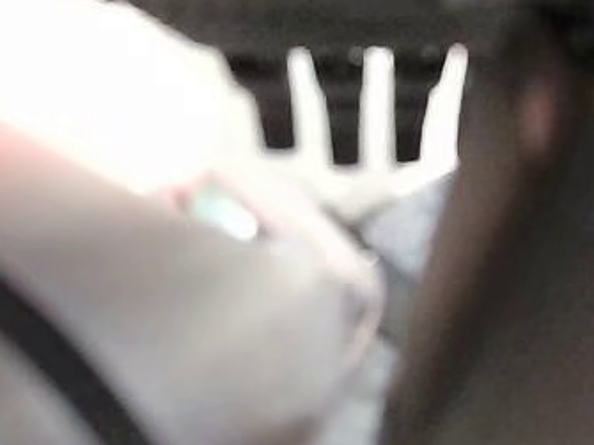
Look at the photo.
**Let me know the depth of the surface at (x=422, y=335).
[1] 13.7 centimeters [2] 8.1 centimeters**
2

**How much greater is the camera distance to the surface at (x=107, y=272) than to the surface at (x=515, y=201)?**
3.4 centimeters

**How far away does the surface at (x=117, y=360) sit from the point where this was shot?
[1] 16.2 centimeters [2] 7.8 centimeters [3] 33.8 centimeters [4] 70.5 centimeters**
2

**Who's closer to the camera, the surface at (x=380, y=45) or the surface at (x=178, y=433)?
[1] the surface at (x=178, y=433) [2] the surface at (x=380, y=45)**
2

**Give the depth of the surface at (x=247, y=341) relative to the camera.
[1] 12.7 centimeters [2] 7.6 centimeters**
1

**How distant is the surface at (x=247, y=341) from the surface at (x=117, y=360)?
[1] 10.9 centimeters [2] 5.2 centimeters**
2

